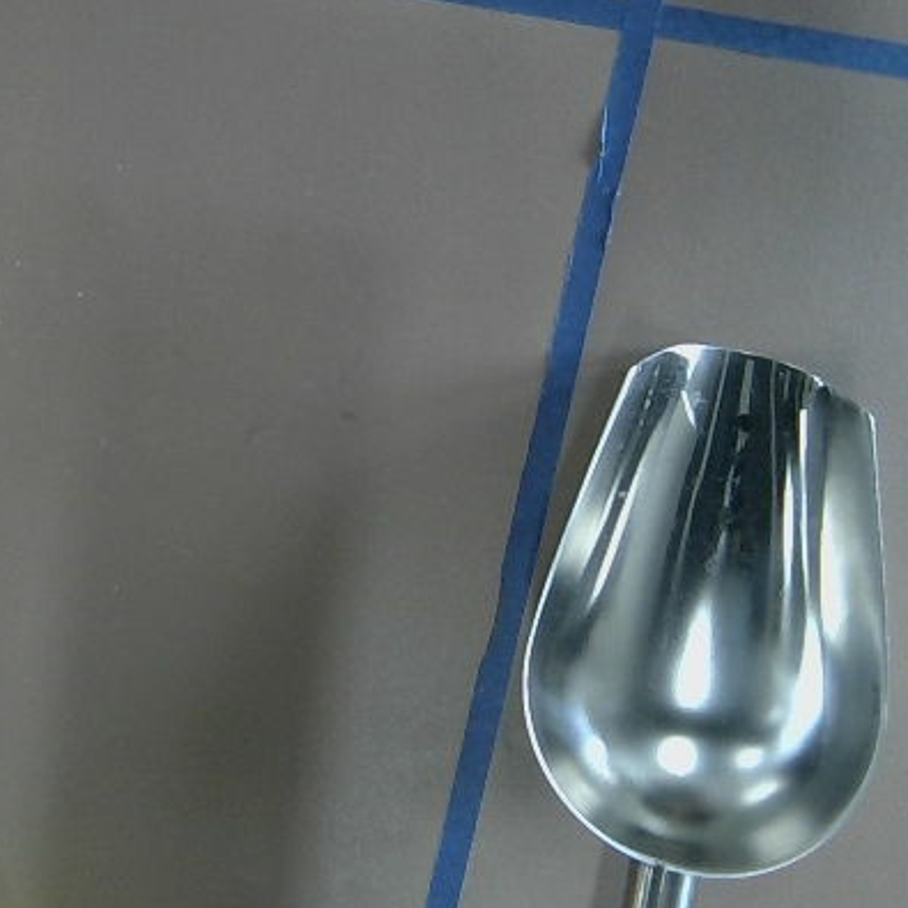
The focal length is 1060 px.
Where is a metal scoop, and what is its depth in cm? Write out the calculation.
Position in the image: (709, 649)
Edge pixels: (704, 345), (704, 876)
Size in the image = 876 - 345 = 531 px
True size ≈ 15.0 cm
Distance = focal length * true size / size in the image = 1060 * 15.0 / 531 = 29.9 cm
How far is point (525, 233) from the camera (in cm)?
33.0
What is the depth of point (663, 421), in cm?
31.7
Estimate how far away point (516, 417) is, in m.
0.333
